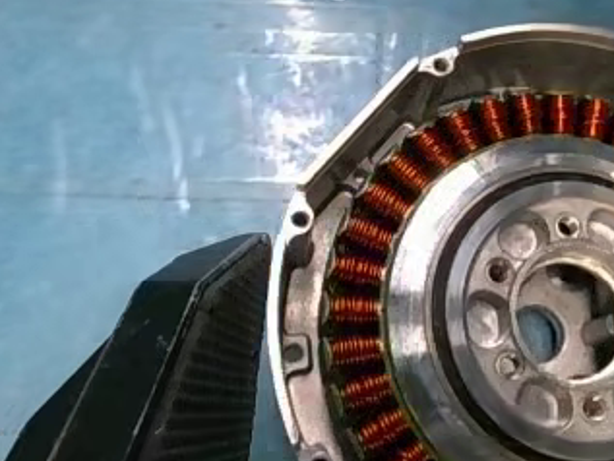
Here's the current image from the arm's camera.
[request] How far away does the motor housing near (552, 334) sit from the point where this was shot? (in mm) Format: JSON
[reply] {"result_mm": 130}
[request] Farther one, the spot at pixel (508, 421) or the spot at pixel (62, 51)? Format: JSON
[reply] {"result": "spot at pixel (62, 51)"}
[request] For the log: distance between the motor housing near (552, 334) and the spot at pixel (421, 14)? (in mm) Format: JSON
[reply] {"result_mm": 78}
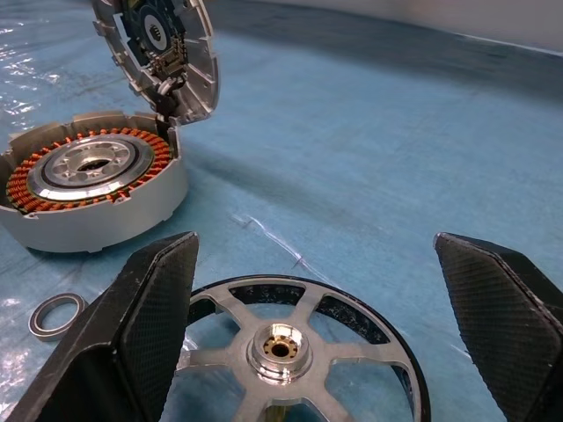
[request] How far away does the spot at pixel (28, 96) sit from the point where this was shot? (in mm) Format: JSON
[reply] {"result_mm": 296}
[request] Farther one, the spoked rotor near (286, 351) or the spot at pixel (520, 269)? Format: JSON
[reply] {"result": "spoked rotor near (286, 351)"}
[request] For the log: distance between the spot at pixel (324, 210) and the spoked rotor near (286, 351)? (in mm) Format: JSON
[reply] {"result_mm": 95}
